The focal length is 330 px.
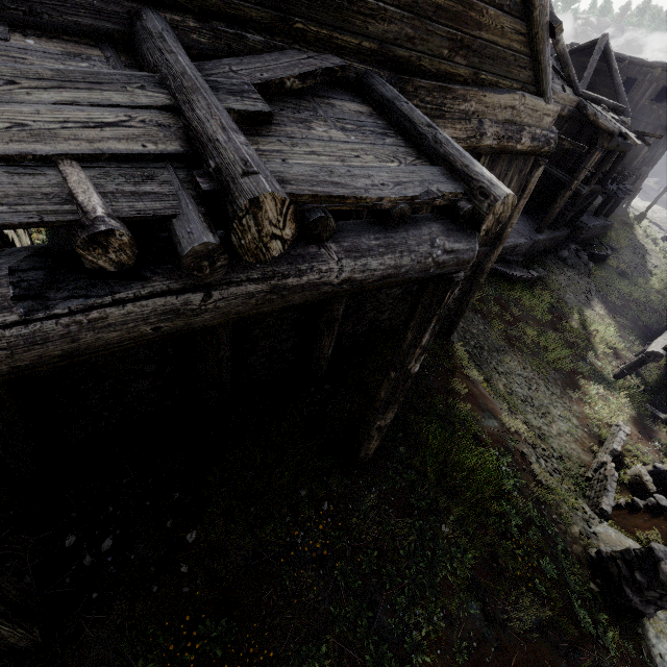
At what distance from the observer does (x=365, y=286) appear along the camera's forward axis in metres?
2.70

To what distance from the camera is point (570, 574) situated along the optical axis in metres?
5.46

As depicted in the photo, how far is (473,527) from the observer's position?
18.8ft

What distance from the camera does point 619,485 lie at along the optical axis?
412 inches

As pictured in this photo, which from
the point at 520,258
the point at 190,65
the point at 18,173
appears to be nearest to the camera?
the point at 18,173

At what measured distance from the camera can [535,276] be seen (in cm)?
1642

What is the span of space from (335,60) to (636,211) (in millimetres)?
51655

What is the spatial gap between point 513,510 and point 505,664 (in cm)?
222

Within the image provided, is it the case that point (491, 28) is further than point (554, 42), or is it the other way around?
point (554, 42)

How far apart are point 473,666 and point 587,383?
12982 millimetres

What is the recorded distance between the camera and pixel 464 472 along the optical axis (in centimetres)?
612

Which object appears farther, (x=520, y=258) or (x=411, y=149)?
(x=520, y=258)

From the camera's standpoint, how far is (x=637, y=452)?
11656 mm

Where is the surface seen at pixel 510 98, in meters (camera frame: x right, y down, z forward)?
(2.77, -3.69, 5.24)

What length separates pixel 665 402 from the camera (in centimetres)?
1466

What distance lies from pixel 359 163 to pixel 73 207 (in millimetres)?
2023

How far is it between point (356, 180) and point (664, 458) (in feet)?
53.2

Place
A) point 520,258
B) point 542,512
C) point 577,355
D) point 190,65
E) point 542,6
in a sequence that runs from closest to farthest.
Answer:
point 190,65 < point 542,6 < point 542,512 < point 577,355 < point 520,258

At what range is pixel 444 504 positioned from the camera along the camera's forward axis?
5.64 metres

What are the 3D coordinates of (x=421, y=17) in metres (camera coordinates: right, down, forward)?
(0.99, -3.56, 3.76)

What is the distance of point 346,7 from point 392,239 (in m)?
2.60

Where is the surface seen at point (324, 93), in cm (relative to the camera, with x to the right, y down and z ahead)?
(-9, -248, 345)
